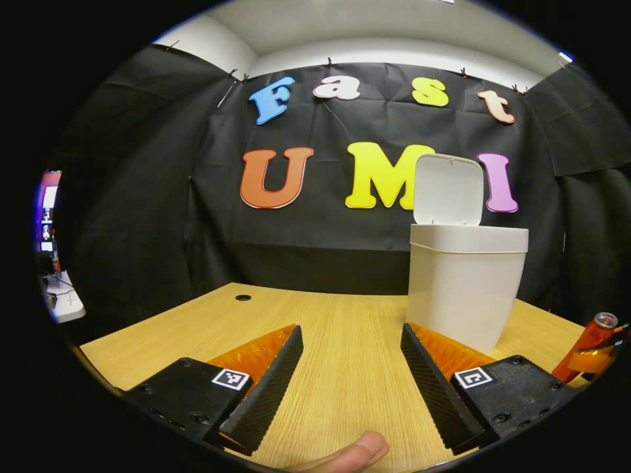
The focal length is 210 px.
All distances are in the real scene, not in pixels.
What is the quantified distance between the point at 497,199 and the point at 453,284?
69.9cm

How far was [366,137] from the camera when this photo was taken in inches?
30.48

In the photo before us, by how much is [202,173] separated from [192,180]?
62 mm

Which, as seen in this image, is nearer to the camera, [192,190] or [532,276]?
[532,276]

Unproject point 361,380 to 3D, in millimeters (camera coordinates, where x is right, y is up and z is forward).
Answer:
(62, -269, 265)

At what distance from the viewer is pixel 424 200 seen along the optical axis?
430mm

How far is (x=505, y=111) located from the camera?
546 mm

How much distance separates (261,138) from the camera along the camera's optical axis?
2.737 ft

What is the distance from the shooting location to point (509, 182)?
1.920 feet

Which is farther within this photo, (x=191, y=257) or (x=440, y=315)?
(x=191, y=257)

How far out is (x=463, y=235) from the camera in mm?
244

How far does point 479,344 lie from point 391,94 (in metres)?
1.158

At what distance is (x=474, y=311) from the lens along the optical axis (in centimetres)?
24.4

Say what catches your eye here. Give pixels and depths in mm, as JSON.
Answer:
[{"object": "white garbage bin", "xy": [466, 282], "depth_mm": 246}]

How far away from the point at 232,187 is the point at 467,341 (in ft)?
3.135

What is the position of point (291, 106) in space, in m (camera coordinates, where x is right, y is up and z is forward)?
(-0.149, 0.699, 0.828)

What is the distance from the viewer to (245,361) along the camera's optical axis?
0.094 m

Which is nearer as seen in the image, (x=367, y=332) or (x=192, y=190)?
(x=367, y=332)
